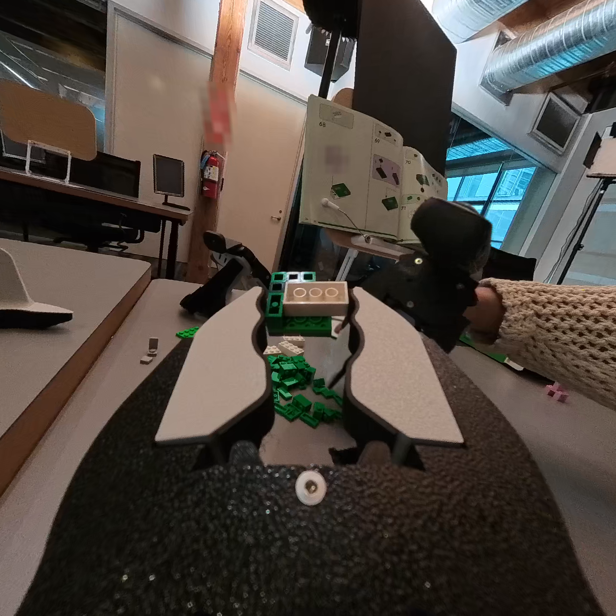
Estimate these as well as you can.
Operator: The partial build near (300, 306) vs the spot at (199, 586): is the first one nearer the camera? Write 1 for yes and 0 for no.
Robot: 0
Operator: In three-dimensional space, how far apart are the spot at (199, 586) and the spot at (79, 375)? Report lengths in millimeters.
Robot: approximately 225 mm
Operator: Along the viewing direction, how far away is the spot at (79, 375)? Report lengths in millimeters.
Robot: approximately 198 mm
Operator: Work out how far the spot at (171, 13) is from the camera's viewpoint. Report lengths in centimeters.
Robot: approximately 262.1 cm
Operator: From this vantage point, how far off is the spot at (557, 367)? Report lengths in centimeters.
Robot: approximately 22.5 cm
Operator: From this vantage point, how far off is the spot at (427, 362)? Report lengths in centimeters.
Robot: approximately 8.3 cm
